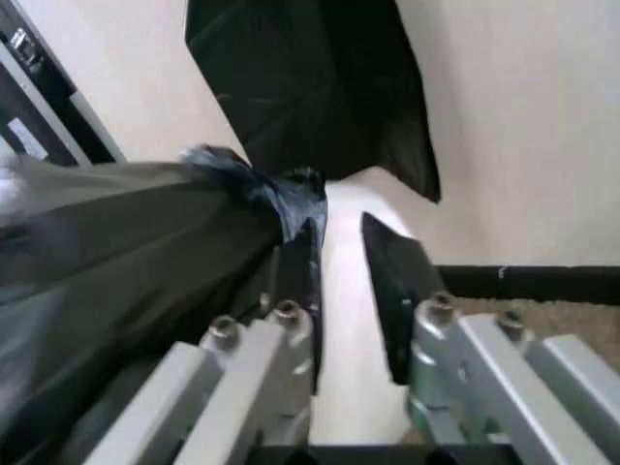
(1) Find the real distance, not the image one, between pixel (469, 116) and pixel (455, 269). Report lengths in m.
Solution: 0.205 metres
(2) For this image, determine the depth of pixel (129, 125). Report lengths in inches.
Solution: 26.7 inches
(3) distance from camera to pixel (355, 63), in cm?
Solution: 36.8 centimetres
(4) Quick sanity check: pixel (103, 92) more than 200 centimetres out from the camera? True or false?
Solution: false
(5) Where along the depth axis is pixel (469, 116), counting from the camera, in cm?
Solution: 36.8 centimetres
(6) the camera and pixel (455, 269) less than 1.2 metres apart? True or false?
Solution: true
